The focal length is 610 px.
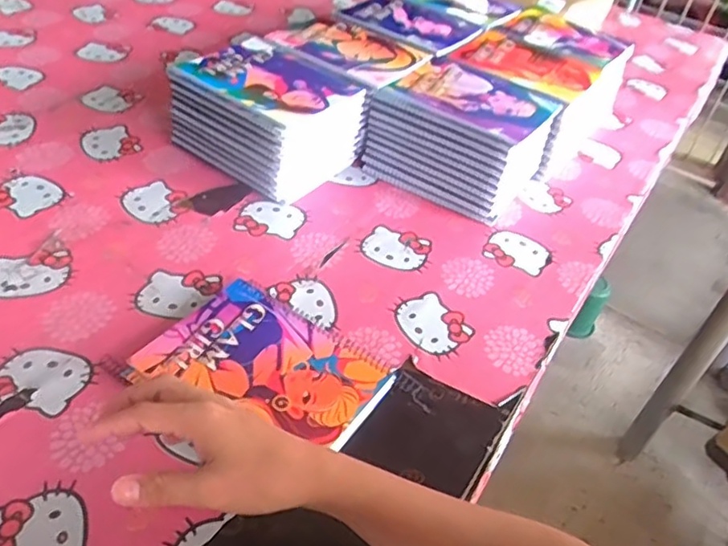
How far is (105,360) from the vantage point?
0.57 m

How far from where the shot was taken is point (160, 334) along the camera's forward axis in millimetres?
599

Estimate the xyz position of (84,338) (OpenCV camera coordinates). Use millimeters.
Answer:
(-271, 64, 596)

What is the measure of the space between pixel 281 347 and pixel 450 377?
0.557 feet

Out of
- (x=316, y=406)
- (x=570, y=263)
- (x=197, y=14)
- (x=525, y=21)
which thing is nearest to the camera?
(x=316, y=406)

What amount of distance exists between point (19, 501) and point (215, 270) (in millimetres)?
295

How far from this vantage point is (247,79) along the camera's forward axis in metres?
0.79

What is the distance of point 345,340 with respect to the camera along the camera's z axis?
601 mm

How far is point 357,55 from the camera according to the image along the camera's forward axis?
34.22 inches

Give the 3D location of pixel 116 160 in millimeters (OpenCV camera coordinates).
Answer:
(-334, -152, 828)

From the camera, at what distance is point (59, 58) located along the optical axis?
1031 millimetres

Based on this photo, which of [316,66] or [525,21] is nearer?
[316,66]

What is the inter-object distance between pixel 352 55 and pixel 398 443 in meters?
0.56

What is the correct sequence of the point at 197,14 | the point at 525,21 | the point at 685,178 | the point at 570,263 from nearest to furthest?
1. the point at 570,263
2. the point at 525,21
3. the point at 197,14
4. the point at 685,178

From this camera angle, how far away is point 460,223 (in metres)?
0.82

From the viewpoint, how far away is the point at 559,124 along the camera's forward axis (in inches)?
35.04

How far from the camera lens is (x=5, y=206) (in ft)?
2.40

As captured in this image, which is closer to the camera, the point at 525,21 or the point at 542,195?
the point at 542,195

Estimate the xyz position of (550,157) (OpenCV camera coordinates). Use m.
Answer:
(0.279, -0.173, 0.920)

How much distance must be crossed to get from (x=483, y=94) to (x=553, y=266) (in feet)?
0.86

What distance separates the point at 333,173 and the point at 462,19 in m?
0.44

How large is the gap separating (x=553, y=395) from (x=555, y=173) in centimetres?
104.7

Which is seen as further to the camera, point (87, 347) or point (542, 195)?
point (542, 195)
